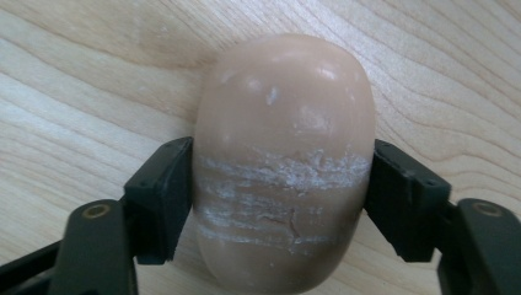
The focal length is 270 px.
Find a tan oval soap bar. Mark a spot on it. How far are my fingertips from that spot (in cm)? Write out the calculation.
Where the fingertips would meet: pixel (280, 167), depth ≈ 11.2 cm
Tan oval soap bar: pixel (284, 137), depth ≈ 6.7 cm
Forward = object depth − fingertip depth = 6.7 − 11.2 = -4.5 cm
Right of the fingertips ≈ -0.3 cm
Down from the fingertips ≈ -1.1 cm
Distance = √(forward² + right² + down²) = √((-4.5)² + (-0.3)² + (-1.1)²) = 4.6 cm
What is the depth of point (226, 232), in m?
0.08
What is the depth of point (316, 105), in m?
0.07
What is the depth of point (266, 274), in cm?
7.7
